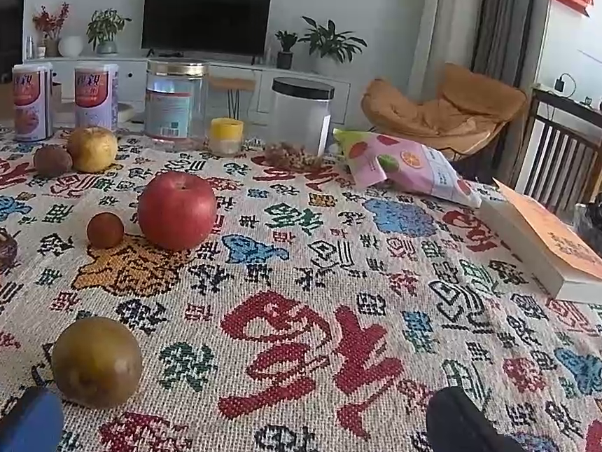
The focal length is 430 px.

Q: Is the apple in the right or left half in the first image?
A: left
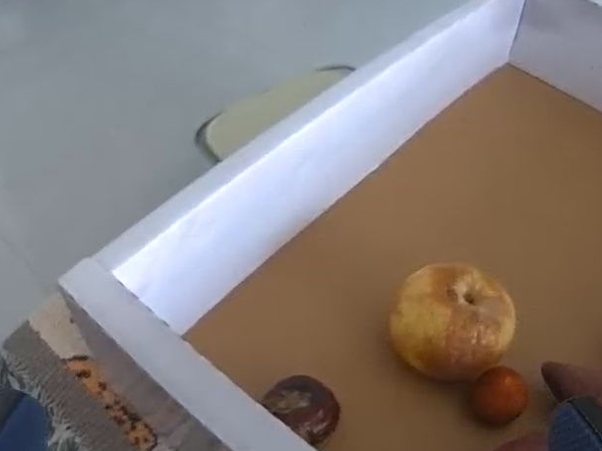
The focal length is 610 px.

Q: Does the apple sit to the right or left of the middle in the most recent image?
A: right
